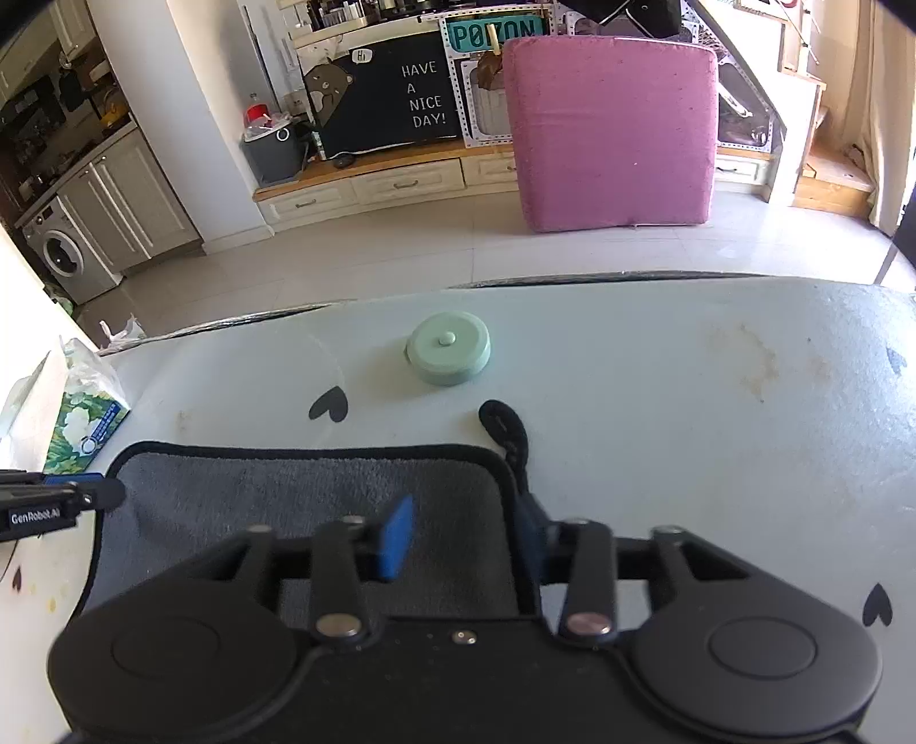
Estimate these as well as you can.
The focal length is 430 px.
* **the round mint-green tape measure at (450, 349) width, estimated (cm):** 5
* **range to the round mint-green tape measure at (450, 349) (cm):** 25
